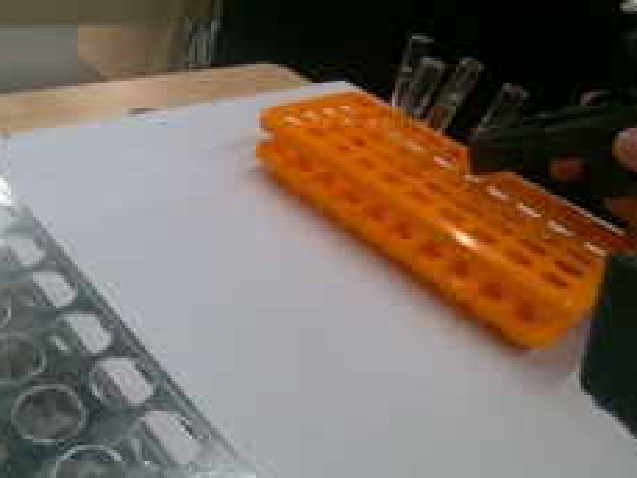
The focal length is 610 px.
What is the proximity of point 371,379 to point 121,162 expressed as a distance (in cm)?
23.0

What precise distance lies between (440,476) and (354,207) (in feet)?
0.63

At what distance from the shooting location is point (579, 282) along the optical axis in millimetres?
364

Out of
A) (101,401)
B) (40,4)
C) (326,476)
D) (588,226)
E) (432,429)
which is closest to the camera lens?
(101,401)

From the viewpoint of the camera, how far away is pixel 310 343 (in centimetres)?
32.4

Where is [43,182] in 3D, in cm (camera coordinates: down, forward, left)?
(-3.7, 36.6, 17.6)

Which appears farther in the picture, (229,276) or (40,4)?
(40,4)

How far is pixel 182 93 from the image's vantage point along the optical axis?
0.60m

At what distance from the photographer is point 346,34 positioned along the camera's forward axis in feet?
4.73

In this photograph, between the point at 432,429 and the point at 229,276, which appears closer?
the point at 432,429

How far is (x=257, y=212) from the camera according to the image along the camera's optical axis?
1.355 feet

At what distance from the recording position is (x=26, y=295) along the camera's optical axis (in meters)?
0.19

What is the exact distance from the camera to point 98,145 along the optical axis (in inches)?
16.67

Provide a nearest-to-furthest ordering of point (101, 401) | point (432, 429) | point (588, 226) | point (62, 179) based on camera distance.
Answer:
point (101, 401), point (432, 429), point (62, 179), point (588, 226)

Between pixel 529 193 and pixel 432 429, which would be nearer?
pixel 432 429

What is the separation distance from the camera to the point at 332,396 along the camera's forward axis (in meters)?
0.30

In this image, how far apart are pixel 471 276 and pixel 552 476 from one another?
122 mm

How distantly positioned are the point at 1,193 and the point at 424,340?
9.42 inches

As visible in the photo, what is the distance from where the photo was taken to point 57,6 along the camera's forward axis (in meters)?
1.56

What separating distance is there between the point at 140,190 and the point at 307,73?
48.05 inches

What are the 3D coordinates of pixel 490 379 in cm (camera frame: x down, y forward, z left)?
(7.7, 34.7, -9.3)

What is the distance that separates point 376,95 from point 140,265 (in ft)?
3.81

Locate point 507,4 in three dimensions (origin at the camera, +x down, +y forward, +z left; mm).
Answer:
(-427, 1177, -336)
